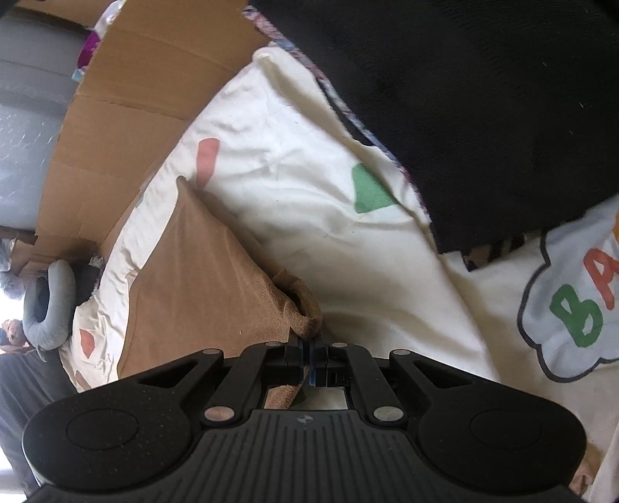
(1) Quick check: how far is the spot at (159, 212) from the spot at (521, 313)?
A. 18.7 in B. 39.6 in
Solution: A. 18.7 in
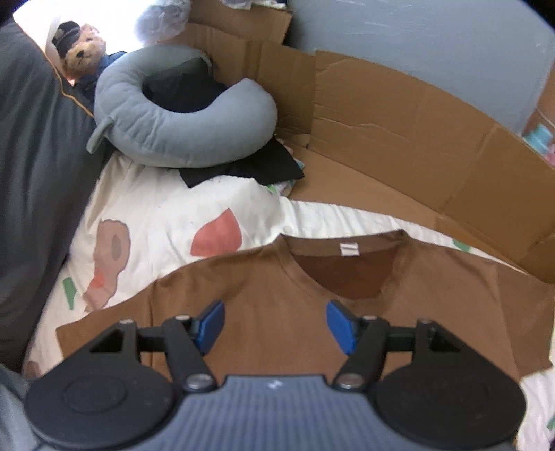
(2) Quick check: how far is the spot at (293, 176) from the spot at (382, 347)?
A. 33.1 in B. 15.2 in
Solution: B. 15.2 in
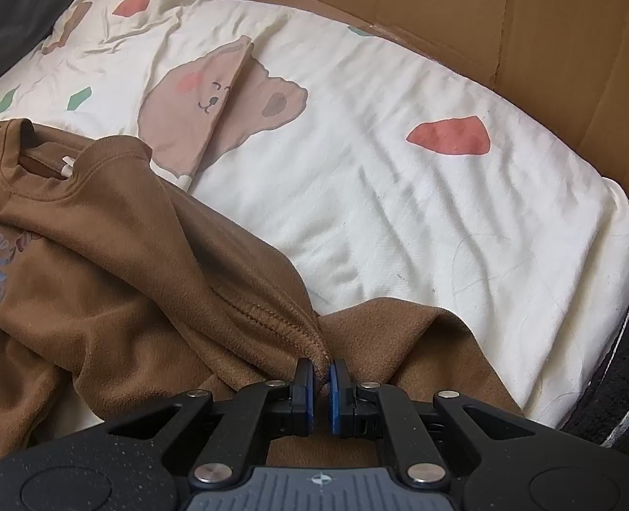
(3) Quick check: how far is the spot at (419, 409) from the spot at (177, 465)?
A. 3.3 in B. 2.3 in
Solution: B. 2.3 in
